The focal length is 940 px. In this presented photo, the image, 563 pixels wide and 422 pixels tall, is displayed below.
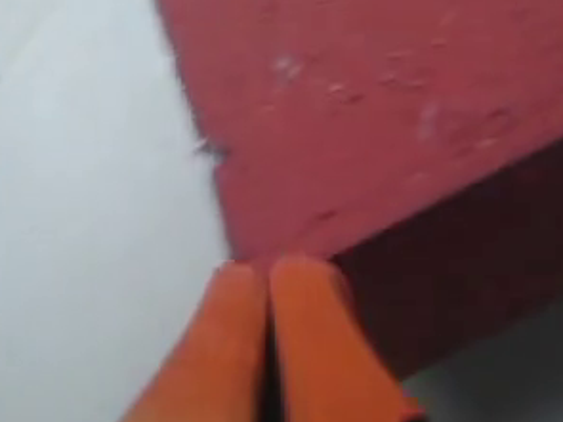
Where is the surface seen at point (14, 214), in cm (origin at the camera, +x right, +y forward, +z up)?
(-7.9, 28.2, -0.1)

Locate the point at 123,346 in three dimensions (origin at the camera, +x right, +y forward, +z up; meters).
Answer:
(-0.044, 0.268, -0.037)

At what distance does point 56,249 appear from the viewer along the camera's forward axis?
27.7 centimetres

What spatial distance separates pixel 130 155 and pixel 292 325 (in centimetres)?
18.6

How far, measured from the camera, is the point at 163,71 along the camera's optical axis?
279 mm

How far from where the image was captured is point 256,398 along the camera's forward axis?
0.297 feet

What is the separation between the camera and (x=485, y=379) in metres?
0.232

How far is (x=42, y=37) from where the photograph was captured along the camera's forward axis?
291 mm

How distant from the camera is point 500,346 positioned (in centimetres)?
23.3

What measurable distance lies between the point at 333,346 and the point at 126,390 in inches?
6.98

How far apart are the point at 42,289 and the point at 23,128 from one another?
4.9 cm

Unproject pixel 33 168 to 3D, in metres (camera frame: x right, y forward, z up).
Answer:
(-0.074, 0.283, 0.013)

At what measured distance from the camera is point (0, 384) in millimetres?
272

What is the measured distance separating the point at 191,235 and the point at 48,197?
0.152 ft

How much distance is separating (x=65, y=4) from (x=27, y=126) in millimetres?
41

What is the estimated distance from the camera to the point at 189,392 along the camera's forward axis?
0.287ft

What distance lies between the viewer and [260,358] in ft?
0.315
